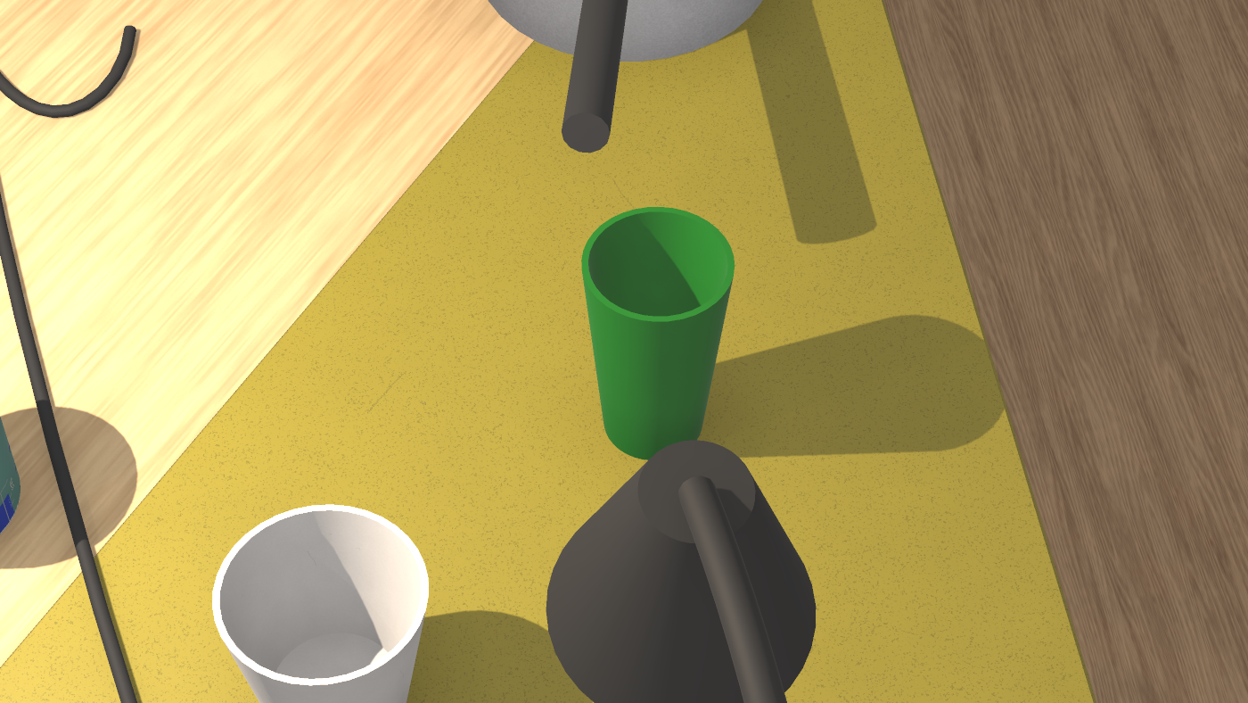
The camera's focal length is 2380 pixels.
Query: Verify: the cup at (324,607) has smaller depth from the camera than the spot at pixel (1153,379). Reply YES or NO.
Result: YES
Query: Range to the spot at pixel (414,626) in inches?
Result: 37.4
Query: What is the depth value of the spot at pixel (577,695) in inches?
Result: 40.2
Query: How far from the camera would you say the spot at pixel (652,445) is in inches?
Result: 42.9
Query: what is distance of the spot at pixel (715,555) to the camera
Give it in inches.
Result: 30.4
